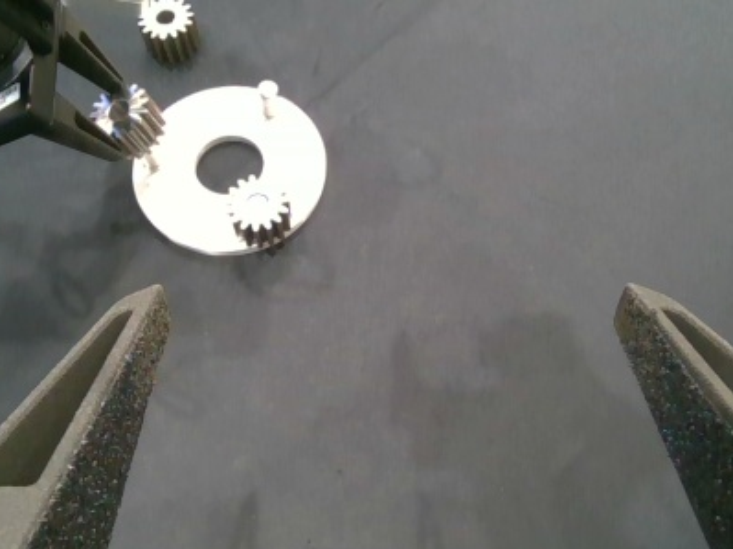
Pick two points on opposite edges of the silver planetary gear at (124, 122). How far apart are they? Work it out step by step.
Physical span ≈ 3.4 cm
Edges: (112, 136), (148, 97)
Span in the image = √((148 − 112)² + (136 − 97)²) = 53 px
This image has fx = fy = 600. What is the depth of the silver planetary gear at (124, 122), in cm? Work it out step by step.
Depth = focal length × physical span ÷ span in the image = 600 × 3.4 ÷ 53 = 38.5 cm
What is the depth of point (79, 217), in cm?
42.2
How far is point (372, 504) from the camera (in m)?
0.358
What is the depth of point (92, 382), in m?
0.098
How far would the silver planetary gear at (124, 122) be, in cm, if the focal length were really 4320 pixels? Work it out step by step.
Depth = focal length × physical span ÷ span in the image = 4320 × 3.4 ÷ 53 = 277.1 cm
